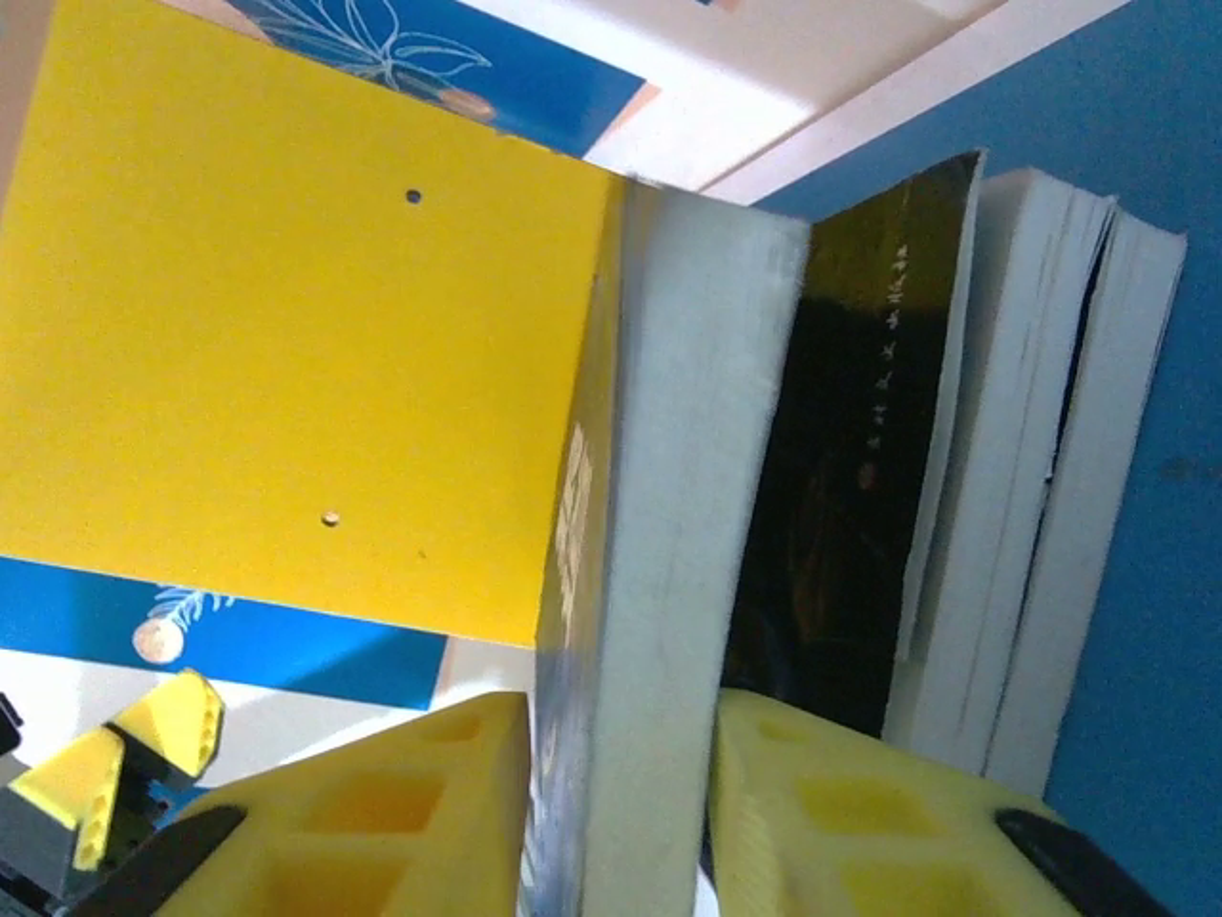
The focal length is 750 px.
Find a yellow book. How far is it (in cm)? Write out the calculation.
Position in the image: (294, 295)
Endpoints: (227, 592), (319, 65)
Apparent size = √((319 - 227)² + (592 - 65)²) = 535 px
Physical size ≈ 20.2 cm
Distance = focal length · physical size / apparent size = 750 · 20.2 / 535 = 28.3 cm
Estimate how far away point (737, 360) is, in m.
0.071
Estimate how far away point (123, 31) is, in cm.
26.1
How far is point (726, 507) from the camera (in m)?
0.074
